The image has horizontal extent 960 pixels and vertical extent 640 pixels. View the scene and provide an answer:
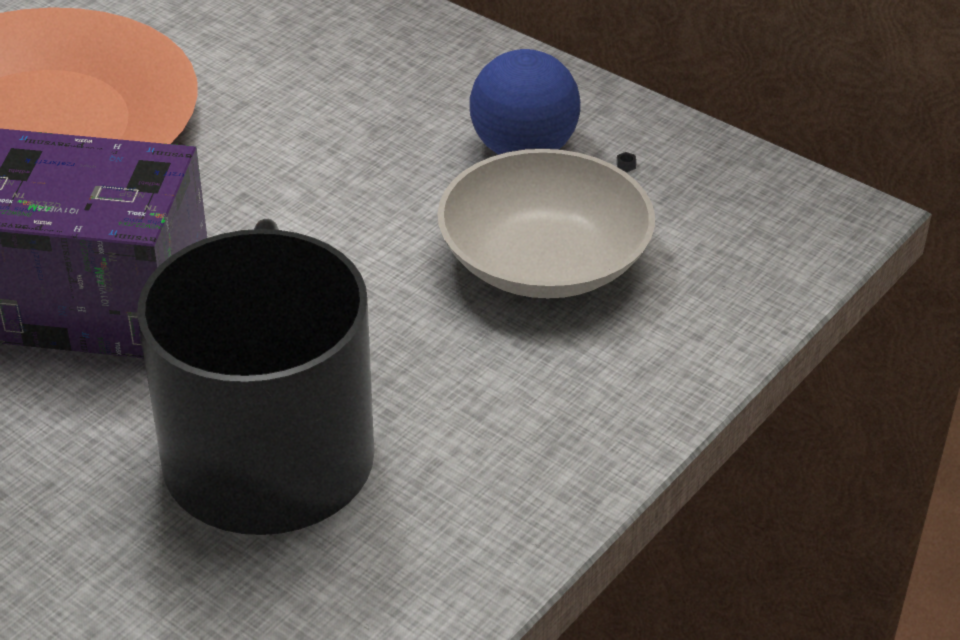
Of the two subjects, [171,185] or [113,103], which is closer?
[171,185]

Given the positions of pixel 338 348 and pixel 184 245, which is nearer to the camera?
pixel 338 348

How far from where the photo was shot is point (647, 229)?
855mm

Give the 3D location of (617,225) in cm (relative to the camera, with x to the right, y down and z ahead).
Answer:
(6.7, -4.6, 88.4)

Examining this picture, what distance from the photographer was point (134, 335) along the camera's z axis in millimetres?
818

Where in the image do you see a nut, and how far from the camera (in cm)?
(626, 161), 93.9 cm

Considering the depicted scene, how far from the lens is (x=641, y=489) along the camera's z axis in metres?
0.771

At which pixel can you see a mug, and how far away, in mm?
(268, 423), 707 mm

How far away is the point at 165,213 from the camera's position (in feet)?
2.609

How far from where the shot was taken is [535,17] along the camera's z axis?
1106mm

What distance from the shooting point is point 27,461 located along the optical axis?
2.558 feet

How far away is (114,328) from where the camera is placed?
0.816m

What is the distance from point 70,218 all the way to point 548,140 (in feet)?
0.812

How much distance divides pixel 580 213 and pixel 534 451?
158 millimetres

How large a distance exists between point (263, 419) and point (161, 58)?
337 mm

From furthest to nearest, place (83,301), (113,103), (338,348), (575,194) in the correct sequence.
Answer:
1. (113,103)
2. (575,194)
3. (83,301)
4. (338,348)

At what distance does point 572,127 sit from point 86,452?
0.298m

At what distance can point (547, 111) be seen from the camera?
902 millimetres

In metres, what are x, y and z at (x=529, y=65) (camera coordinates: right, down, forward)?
(0.025, -0.127, 0.905)
